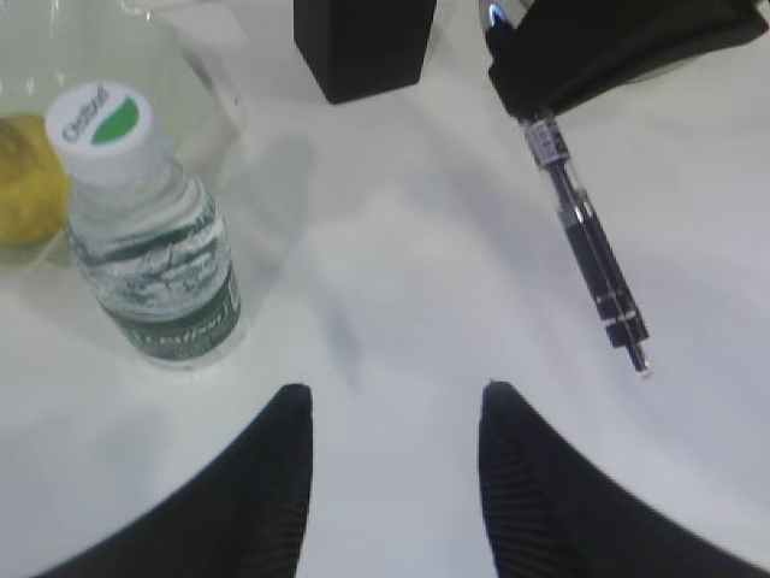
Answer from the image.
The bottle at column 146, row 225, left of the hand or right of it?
From what I can see, left.

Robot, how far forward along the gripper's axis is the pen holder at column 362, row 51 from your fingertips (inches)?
12.8 in in the pointing direction.

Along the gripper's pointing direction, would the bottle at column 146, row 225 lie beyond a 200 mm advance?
No.

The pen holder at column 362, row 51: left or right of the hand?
Left, judging by the image.

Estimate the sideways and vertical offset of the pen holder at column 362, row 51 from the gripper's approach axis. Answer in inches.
Go 0.8 in to the left and 2.6 in up.

